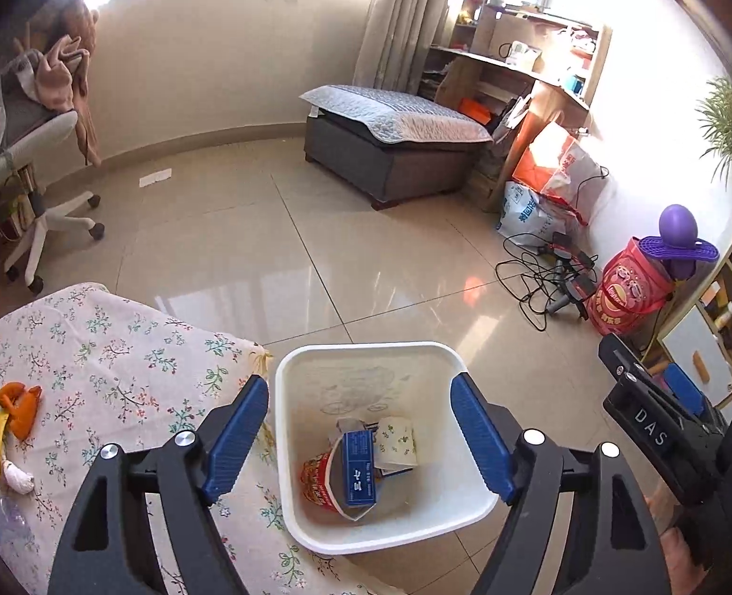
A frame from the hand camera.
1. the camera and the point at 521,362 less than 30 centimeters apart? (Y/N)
N
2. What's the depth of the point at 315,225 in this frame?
Roughly 90.1 centimeters
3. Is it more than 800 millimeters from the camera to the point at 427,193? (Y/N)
Y
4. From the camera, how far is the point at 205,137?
Roughly 122.2 centimeters
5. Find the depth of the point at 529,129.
Roughly 89.7 centimeters
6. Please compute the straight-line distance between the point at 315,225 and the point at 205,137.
Roughly 99.8 centimeters
